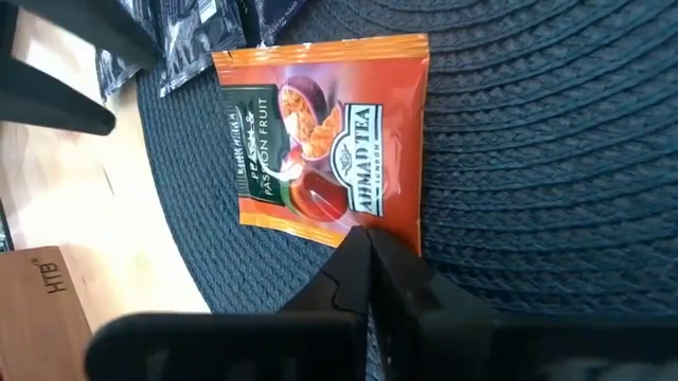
Given the orange tea sachet near <323, 138> and the spot at <619, 355>, the farther one from the lens is the orange tea sachet near <323, 138>.
The estimated depth of the printed logo near <362, 159> from the camera is 97mm.
The distance from the camera to the spot at <52, 330> is 242mm.
The extra depth of the spot at <32, 291> over the spot at <197, 363> is 216mm.
From the viewpoint of this photo, the spot at <498, 118> is 86mm away.
The z-distance from the camera to the spot at <479, 17> is 88mm.
The real-world distance between the orange tea sachet near <323, 138> and the printed logo near <362, 159> is approximately 15mm.
